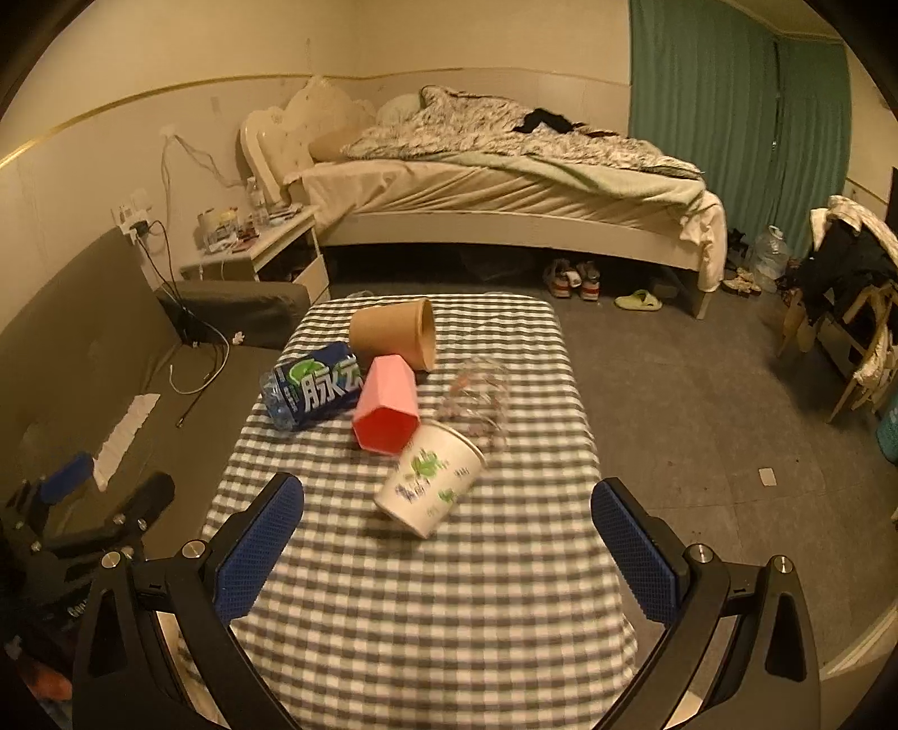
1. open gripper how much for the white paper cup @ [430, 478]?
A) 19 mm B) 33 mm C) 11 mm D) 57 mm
D)
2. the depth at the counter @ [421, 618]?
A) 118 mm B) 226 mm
B)
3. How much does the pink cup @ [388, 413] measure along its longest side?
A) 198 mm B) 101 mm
B)
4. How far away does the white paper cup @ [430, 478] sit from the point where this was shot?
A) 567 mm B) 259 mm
B)
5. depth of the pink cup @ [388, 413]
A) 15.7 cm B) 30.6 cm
B)
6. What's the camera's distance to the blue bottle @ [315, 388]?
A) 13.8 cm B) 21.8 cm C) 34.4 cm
C)
